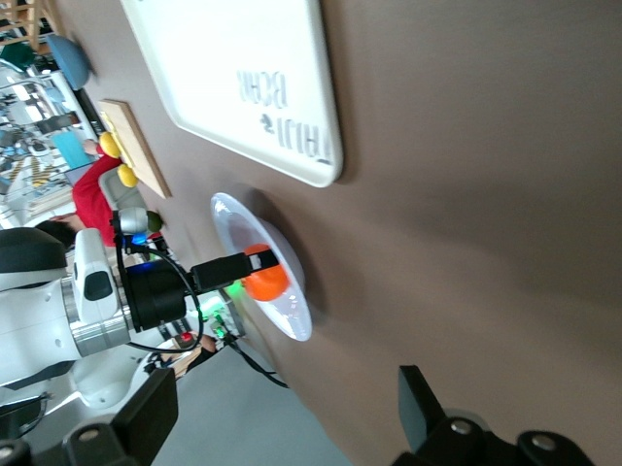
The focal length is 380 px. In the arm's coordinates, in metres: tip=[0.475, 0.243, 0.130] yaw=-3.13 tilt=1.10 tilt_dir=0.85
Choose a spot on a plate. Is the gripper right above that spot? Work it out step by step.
Plate: at (240, 230)
Going straight down, the gripper lands at: (472, 234)
Error right in the image ≈ -0.278 m
Error up in the image ≈ -0.219 m
Image right, in the arm's axes = (cos(yaw), sin(yaw)) = (cos(-3.13), sin(-3.13)) = (-1.000, -0.012)
Image up, in the arm's axes = (-sin(yaw), cos(yaw)) = (0.012, -1.000)
Move = error right * image right + error up * image up = -0.278 * (-1.000, -0.012) + (-0.219) * (0.012, -1.000) = (0.275, 0.222) m
Goal = tip + move = (0.475, 0.243) + (0.275, 0.222) = (0.750, 0.465) m
Distance to move = sqrt(0.275^2 + 0.222^2) = 0.353 m
Lined up (within 0.02 m)? 0.353 >= 0.02, so no
